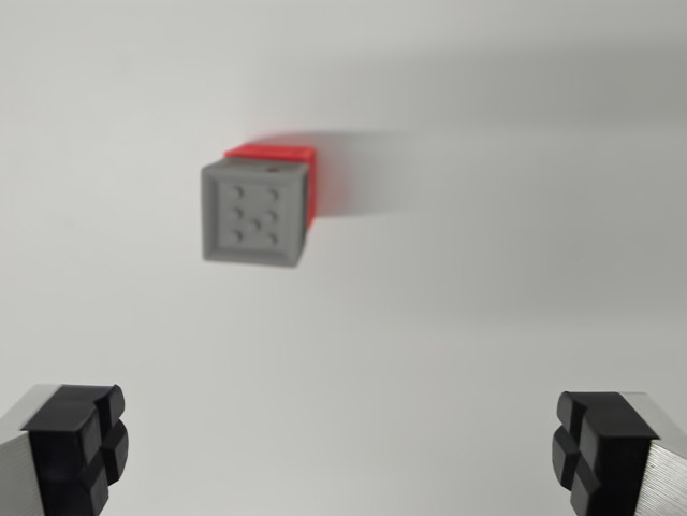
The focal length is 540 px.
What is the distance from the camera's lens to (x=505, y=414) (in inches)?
17.97

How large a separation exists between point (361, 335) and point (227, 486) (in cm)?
18.7

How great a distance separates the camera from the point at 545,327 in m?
0.434

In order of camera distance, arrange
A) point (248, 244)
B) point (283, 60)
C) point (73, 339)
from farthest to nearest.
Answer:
point (73, 339)
point (283, 60)
point (248, 244)

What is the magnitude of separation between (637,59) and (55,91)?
1.348 ft

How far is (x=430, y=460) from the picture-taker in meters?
0.471

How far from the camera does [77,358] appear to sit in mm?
453

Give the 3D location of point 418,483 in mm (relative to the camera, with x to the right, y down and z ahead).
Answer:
(58, 195, 478)

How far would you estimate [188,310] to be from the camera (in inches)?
17.26

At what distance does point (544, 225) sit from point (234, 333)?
258 mm

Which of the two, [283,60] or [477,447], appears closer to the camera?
[283,60]

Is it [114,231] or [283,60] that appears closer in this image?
[283,60]

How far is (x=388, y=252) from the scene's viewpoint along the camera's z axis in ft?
1.378

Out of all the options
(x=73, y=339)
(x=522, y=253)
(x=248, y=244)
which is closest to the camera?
(x=248, y=244)

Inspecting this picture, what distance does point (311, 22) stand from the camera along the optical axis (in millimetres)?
377

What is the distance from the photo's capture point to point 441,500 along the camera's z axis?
0.482m

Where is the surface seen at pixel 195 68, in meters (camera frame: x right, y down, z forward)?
(-0.110, -0.135, 0.387)

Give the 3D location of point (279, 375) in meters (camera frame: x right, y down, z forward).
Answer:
(-0.060, 0.096, 0.453)

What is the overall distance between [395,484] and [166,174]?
322 mm

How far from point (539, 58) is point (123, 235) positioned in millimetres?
332

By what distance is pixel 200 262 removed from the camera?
1.401 ft

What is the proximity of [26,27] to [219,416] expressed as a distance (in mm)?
329

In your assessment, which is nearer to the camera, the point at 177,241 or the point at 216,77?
the point at 216,77
